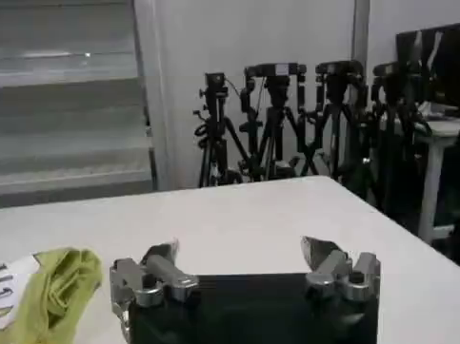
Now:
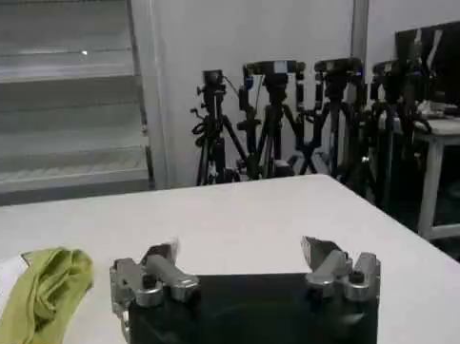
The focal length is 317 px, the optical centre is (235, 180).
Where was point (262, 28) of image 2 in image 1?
out of view
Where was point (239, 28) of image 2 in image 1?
out of view
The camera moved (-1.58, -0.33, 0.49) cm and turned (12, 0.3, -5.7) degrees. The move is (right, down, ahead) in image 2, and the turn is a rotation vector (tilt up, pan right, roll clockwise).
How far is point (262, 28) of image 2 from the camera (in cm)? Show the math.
In image 1: out of view, so can't triangulate
Depth by eye ≈ 170.8 cm
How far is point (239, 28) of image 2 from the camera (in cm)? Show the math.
In image 1: out of view, so can't triangulate
Depth by eye ≈ 168.7 cm
